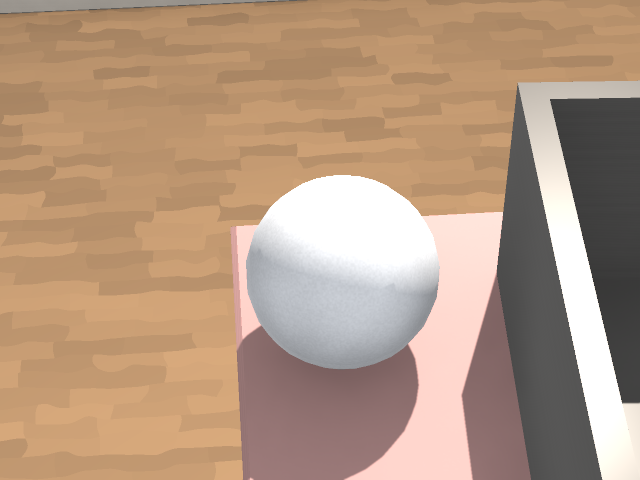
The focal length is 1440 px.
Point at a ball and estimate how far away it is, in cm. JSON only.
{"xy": [342, 272], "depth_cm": 39.3}
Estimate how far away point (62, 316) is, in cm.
155.6
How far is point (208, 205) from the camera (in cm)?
169.2
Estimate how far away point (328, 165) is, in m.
1.747
